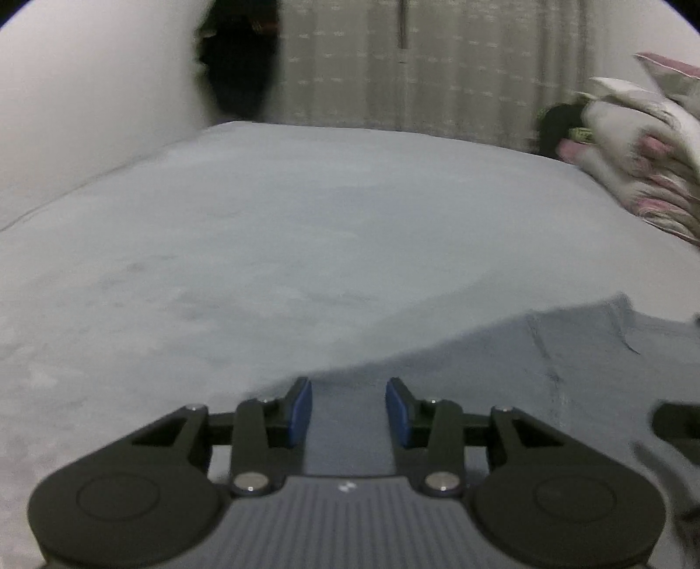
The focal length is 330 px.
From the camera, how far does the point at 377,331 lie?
0.659 feet

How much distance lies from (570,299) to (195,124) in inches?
84.53

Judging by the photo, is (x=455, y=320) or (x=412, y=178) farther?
(x=412, y=178)

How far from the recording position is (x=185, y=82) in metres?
1.444

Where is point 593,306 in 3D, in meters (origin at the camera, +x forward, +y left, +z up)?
(0.215, -0.203, 0.003)

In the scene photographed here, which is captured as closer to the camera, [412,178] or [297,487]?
[297,487]

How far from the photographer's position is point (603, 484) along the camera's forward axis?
0.151 ft

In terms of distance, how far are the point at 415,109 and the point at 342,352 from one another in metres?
2.032

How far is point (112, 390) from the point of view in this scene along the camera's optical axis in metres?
0.152

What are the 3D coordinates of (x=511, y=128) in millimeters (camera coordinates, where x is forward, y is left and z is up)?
(1640, -1033, 1132)

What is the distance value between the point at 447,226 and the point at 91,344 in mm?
350

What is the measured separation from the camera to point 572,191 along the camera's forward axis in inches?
22.41

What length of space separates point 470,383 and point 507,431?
8.8 centimetres

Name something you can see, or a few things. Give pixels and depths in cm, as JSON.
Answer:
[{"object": "bed", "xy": [262, 226], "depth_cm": 33.0}, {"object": "sweater", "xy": [503, 377], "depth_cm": 16.5}]

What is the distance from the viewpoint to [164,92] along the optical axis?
1329 millimetres

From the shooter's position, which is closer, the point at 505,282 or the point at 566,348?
the point at 566,348

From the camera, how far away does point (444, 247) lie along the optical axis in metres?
0.295

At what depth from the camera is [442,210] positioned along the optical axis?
383mm
